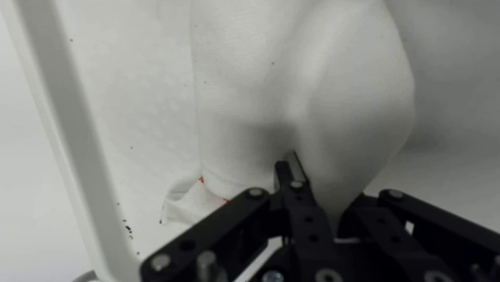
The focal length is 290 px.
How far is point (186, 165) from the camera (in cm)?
21.2
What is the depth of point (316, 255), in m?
0.079
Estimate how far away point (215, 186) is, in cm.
19.6
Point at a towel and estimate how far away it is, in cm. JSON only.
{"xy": [242, 70], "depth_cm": 16.3}
